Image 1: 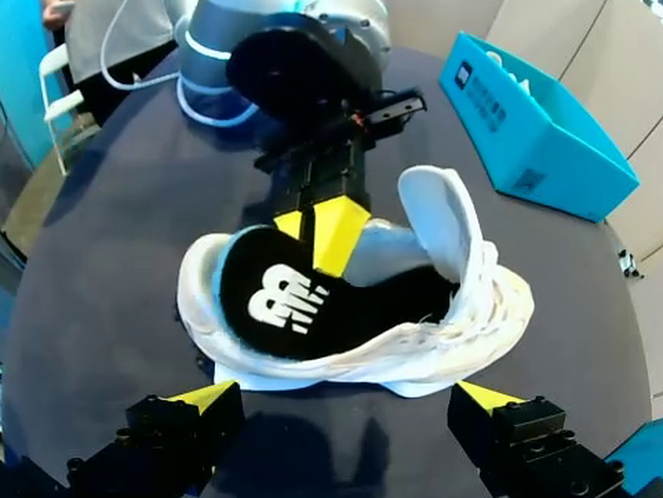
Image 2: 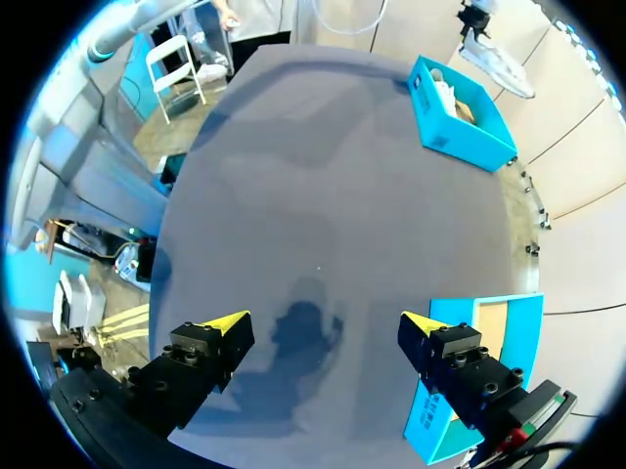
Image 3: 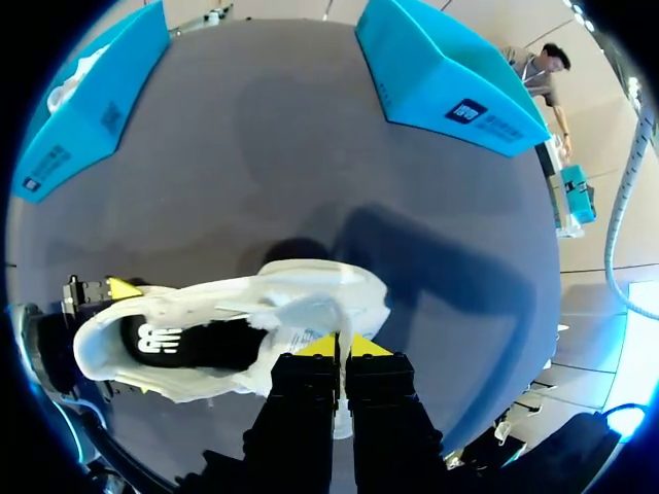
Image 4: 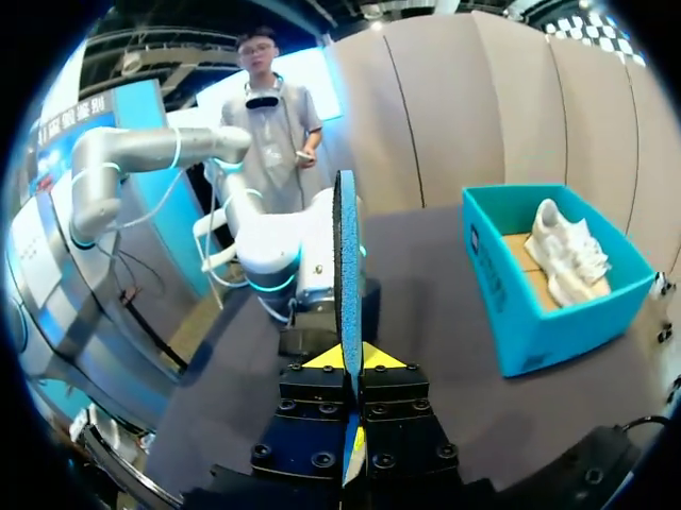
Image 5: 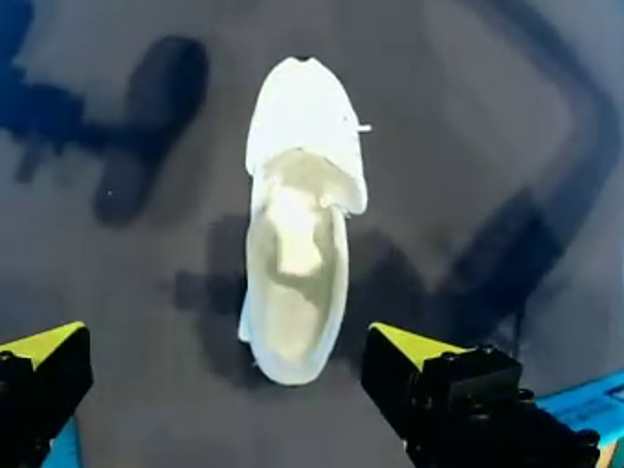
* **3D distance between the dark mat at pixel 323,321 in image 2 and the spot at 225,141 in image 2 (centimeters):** 49.8
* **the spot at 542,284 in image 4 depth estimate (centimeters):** 33.1
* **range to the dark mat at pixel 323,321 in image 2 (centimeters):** 37.2
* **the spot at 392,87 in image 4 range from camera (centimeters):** 124.5
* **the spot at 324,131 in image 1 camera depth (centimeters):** 17.5
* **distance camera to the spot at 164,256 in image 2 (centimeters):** 37.1
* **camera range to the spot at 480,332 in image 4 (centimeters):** 31.6
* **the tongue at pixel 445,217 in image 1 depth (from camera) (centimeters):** 13.2
